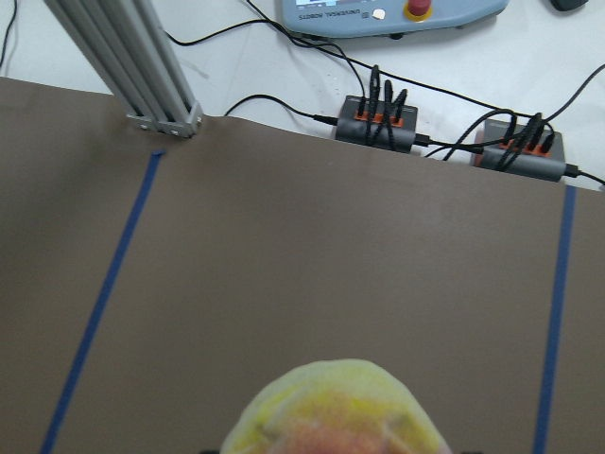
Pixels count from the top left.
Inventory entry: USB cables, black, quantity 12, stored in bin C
Operator: What is the distance between the camera and the aluminium post at [133, 66]? (Unit: m) Just the number.
Robot: 0.355
Operator: Next, the distance between the aluminium post at [133, 66] and the point at [443, 263]. (Unit: m) Just the number.
Robot: 0.316
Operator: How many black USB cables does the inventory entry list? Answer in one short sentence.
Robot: The entry lists 12 black USB cables.
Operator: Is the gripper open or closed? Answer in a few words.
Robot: Can't tell from this view
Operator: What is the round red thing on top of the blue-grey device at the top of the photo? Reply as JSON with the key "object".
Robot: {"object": "push button"}
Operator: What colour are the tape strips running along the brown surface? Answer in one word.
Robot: Blue
